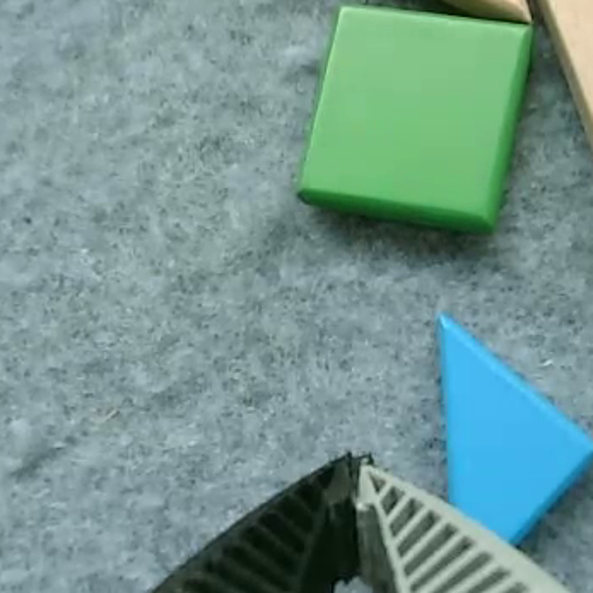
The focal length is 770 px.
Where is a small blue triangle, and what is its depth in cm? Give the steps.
Location: (516, 452)
Edge pixels: (448, 469), (522, 381)
Size in the image = √((522 − 448)² + (469 − 381)²) = 115 px
True size ≈ 1.9 cm
Distance = focal length × true size / size in the image = 770 × 1.9 / 115 = 12.7 cm
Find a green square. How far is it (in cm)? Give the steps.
Location: (421, 88)
Edge pixels: (395, 217), (434, 13)
Size in the image = √((434 − 395)² + (217 − 13)²) = 208 px
True size ≈ 3.6 cm
Distance = focal length × true size / size in the image = 770 × 3.6 / 208 = 13.3 cm
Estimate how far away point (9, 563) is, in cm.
14.9
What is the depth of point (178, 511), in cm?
14.4
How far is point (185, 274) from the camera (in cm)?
14.7
